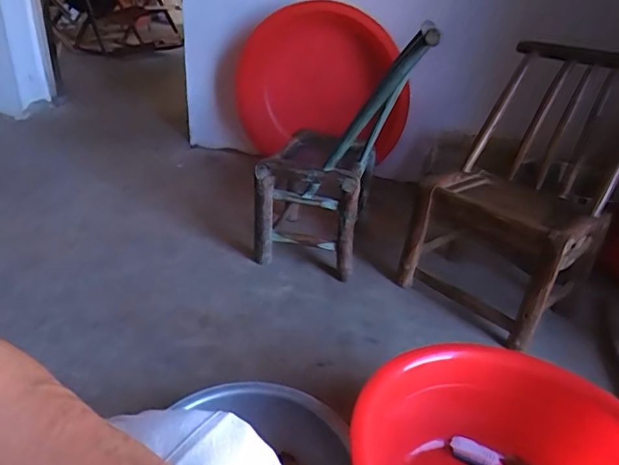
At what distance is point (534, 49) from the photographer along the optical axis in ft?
4.187

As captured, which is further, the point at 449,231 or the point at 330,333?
the point at 449,231

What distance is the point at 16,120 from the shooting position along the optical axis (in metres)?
2.080

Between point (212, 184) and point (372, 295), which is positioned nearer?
point (372, 295)

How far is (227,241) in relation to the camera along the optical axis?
144.9cm

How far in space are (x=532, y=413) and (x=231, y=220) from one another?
1.218 metres

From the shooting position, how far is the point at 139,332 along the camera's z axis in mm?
1089

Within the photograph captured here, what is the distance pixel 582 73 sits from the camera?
1.288m

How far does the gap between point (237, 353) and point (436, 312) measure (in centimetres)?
52.4

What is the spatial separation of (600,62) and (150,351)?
1320 millimetres

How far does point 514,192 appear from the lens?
3.873ft

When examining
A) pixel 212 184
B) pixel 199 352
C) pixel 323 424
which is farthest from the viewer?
pixel 212 184

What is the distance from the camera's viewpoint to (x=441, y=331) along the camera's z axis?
1.121m

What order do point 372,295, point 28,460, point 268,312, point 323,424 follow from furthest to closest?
point 372,295, point 268,312, point 323,424, point 28,460

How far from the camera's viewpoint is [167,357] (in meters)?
1.019

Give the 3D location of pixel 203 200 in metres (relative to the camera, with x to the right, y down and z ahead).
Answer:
(-0.420, -0.125, 1.848)

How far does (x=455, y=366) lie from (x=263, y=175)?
61.8 centimetres

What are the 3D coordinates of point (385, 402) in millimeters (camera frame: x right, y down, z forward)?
(126, 281, 773)

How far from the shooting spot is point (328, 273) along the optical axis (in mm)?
1328

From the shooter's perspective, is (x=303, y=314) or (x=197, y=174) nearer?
(x=303, y=314)

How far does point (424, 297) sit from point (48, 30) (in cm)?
191.2

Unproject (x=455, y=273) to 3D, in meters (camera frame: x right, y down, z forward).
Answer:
(0.423, 0.118, 1.356)

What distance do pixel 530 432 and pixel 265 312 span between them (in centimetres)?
61.1
